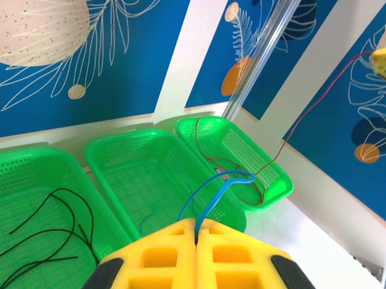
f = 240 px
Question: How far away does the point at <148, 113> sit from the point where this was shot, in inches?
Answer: 26.7in

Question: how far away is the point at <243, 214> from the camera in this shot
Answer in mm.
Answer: 558mm

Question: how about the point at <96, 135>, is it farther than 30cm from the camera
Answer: yep

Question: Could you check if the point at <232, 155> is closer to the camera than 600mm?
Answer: nope

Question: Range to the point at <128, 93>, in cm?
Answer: 58.1cm

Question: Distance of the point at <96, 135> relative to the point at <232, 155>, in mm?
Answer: 480mm

